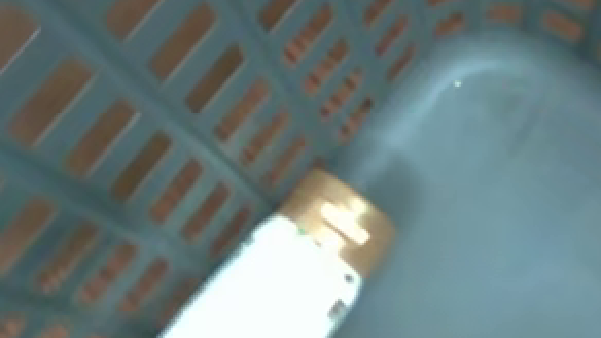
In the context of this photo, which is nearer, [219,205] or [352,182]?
[219,205]

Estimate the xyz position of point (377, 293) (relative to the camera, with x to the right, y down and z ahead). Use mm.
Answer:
(36, 57, 302)

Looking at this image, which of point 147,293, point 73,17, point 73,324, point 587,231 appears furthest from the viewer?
point 587,231

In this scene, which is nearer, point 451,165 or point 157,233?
point 157,233

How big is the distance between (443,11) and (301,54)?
8.6 centimetres

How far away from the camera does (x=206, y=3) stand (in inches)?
7.74

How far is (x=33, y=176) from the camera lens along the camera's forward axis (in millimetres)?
185

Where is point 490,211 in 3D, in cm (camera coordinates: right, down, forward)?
(8.8, 1.9, 29.9)

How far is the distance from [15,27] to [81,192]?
0.193 ft

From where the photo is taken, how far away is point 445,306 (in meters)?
0.292

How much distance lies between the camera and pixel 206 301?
0.873 ft

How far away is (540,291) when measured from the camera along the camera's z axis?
0.283 meters

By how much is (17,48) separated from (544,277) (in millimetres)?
224

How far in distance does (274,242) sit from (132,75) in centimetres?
9.9

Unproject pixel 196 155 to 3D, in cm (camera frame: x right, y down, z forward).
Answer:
(-3.4, -0.4, 23.3)

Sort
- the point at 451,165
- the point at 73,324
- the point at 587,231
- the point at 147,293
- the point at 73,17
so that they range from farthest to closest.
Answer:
the point at 451,165 > the point at 587,231 > the point at 147,293 > the point at 73,324 > the point at 73,17

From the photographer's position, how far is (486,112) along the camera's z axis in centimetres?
31.4

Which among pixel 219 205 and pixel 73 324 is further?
pixel 219 205

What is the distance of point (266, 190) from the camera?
28.1 cm

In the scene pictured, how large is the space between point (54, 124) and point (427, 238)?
0.178 meters

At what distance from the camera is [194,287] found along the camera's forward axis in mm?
279

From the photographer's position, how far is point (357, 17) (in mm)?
257

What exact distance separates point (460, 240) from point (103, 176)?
16.4 centimetres
